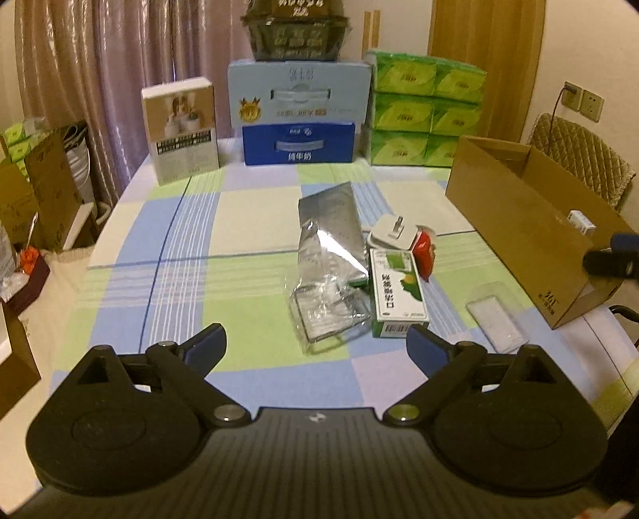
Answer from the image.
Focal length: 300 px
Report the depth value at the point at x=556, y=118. 667 mm
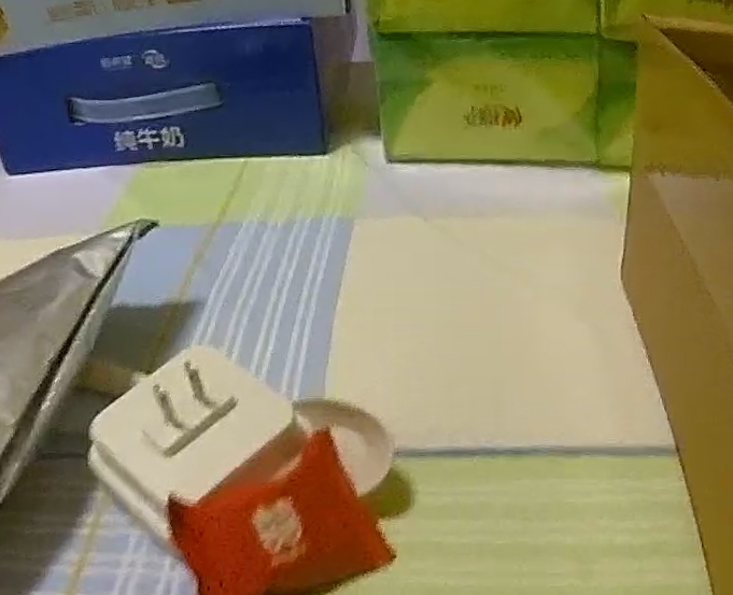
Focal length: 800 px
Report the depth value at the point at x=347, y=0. 452 mm
